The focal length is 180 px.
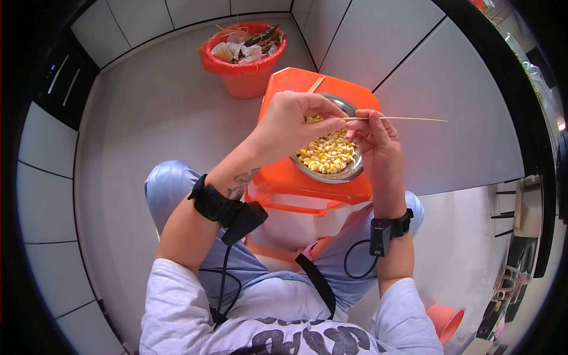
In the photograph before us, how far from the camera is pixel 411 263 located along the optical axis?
276mm

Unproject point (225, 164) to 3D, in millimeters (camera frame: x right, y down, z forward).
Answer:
(-79, -16, 200)

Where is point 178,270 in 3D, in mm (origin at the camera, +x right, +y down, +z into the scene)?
(-156, 123, 187)

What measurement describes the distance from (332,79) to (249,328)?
0.535 metres

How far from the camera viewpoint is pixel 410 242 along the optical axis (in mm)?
275

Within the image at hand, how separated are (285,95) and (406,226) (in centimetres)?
28.7

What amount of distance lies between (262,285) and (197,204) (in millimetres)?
264

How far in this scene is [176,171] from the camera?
0.243 m

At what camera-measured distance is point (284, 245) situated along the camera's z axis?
29.96 inches

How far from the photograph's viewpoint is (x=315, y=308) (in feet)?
0.996

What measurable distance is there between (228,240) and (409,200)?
0.368 meters

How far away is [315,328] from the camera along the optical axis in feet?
0.744

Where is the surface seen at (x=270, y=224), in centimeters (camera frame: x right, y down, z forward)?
(-10.7, 20.2, 79.0)

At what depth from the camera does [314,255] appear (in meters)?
0.618

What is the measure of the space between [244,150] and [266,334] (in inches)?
10.18

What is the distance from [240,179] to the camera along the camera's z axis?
8.02 inches

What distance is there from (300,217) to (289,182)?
50.5 centimetres

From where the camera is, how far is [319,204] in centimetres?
85.3
